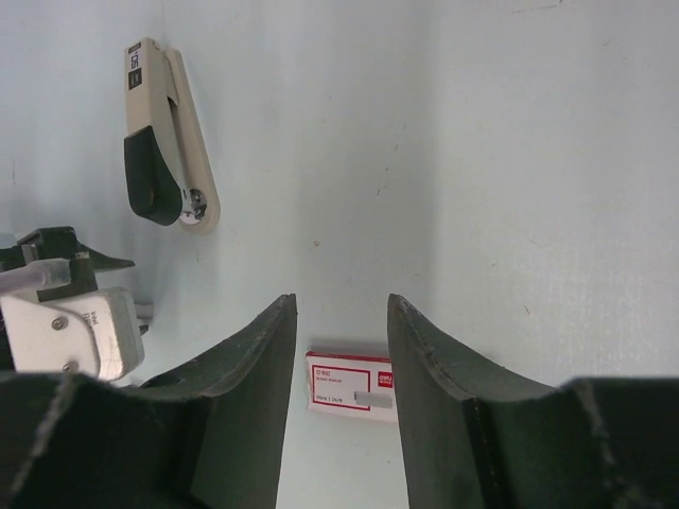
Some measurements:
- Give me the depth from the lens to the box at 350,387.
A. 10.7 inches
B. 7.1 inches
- A
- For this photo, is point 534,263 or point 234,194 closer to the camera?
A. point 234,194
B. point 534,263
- B
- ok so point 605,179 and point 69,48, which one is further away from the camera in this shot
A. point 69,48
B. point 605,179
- A
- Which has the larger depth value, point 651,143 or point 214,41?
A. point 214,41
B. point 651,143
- A
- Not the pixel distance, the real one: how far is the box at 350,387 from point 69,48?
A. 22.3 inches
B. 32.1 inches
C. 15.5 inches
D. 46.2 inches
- C
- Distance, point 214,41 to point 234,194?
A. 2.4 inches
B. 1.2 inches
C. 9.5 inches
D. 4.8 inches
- D
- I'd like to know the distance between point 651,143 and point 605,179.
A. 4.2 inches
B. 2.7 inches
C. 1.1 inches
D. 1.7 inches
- C
